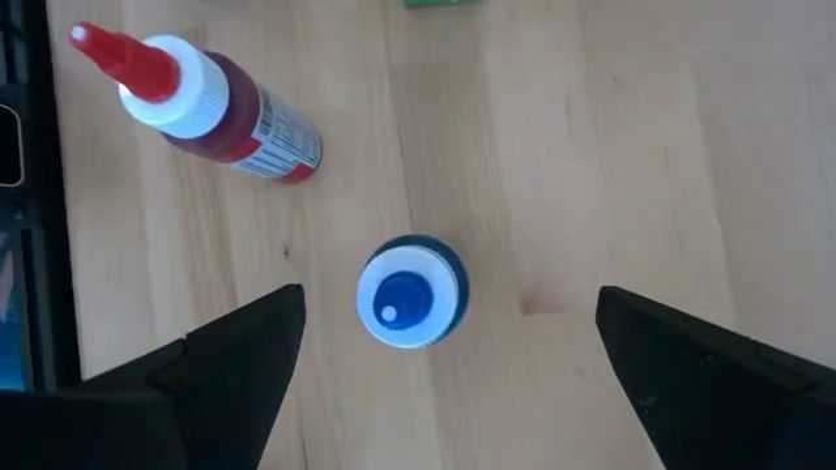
Question: In the photo, does the blue bottle seen at (412, 287) appear to the left of the hand? Answer yes or no.
Answer: Yes.

